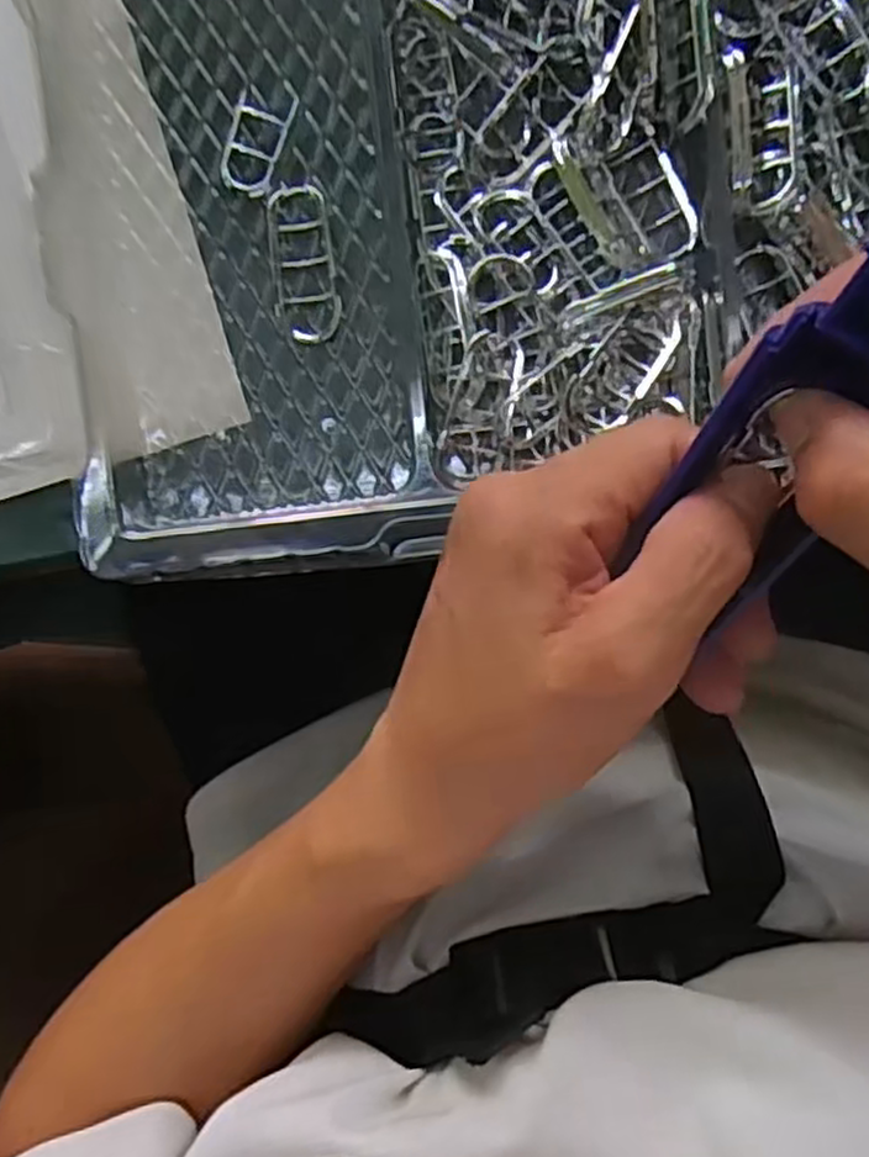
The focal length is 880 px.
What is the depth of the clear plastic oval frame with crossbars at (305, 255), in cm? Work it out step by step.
Opposite edges: (292, 186), (317, 345)
True size ≈ 5.6 cm
Apparent size = √((317 - 292)² + (345 - 186)²) = 161 px
Distance from the camera = focal length · true size / apparent size = 880 · 5.6 / 161 = 30.6 cm
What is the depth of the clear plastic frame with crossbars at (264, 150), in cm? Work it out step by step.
Opposite edges: (287, 90), (249, 197)
True size ≈ 4.0 cm
Apparent size = √((287 - 249)² + (197 - 90)²) = 114 px
Distance from the camera = focal length · true size / apparent size = 880 · 4.0 / 114 = 30.9 cm
